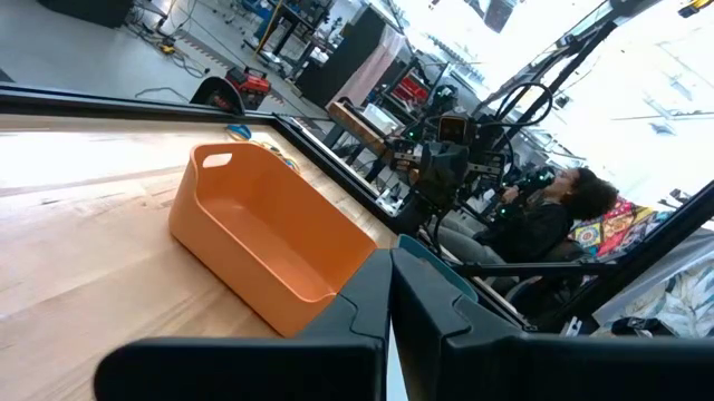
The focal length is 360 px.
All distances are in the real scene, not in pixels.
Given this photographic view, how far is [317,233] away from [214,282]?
0.461 ft

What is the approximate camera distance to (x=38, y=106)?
33.7cm

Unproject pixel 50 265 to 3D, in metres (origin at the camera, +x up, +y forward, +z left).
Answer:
(-0.041, 0.238, 0.206)

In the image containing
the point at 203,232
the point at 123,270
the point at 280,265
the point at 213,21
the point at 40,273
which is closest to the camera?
the point at 40,273

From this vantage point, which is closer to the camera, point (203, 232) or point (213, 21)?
point (203, 232)

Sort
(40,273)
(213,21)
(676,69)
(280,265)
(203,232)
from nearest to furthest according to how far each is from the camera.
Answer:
1. (40,273)
2. (203,232)
3. (280,265)
4. (676,69)
5. (213,21)

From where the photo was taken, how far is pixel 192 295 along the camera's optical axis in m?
0.293

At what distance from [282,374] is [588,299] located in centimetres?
84.5

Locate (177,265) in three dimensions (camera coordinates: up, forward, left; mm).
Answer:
(-53, 308, 156)

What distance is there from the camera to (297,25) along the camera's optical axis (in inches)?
176.99

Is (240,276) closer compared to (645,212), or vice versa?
(240,276)

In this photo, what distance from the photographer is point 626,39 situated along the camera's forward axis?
373.6 centimetres

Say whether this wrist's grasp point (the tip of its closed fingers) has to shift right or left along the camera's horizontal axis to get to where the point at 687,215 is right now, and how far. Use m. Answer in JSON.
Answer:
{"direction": "right", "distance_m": 0.573}

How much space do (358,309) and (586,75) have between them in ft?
15.902

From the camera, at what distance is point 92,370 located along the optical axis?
0.676ft

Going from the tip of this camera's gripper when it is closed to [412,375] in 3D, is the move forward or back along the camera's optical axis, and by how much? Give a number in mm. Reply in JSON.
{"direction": "back", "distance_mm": 29}

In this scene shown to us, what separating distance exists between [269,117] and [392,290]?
0.763m

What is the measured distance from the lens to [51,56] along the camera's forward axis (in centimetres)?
227.0

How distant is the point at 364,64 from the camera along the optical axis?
406.1 centimetres

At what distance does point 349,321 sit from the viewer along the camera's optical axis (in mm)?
63

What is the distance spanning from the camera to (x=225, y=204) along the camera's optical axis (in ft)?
1.374

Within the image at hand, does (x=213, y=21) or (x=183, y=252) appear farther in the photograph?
(x=213, y=21)

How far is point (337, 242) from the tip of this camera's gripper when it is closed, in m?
0.322

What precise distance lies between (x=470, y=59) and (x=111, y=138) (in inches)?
172.33

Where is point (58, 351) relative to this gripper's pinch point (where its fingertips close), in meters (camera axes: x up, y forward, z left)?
(-0.065, 0.093, 0.181)

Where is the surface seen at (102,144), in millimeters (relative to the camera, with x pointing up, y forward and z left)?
(61, 367, 264)

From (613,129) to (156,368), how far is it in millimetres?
4916
